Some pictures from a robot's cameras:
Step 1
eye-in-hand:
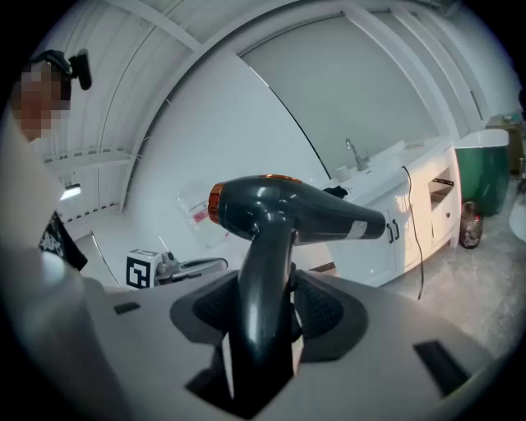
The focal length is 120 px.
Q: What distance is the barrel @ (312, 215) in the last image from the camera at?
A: approximately 12 centimetres
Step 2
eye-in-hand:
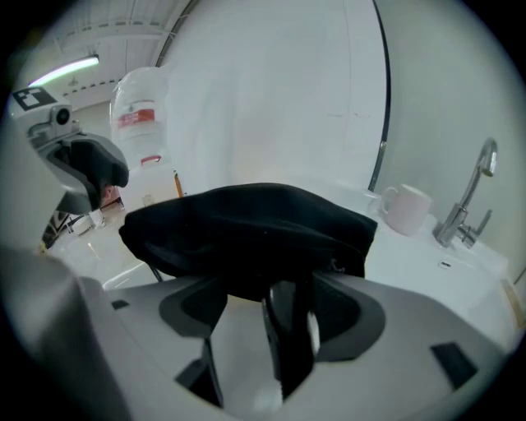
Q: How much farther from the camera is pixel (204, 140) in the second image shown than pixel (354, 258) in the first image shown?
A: 18 centimetres
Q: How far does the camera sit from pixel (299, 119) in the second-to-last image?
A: approximately 91 centimetres
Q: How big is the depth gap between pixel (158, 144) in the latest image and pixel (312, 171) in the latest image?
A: approximately 13 centimetres
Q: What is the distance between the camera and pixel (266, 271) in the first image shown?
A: approximately 9 centimetres
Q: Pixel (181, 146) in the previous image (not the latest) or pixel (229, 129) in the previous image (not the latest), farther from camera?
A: pixel (181, 146) in the previous image (not the latest)
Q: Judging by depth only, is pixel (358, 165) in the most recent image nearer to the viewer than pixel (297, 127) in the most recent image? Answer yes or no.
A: yes
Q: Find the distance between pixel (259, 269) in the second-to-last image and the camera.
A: approximately 9 centimetres
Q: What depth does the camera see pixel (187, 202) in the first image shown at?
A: approximately 74 centimetres
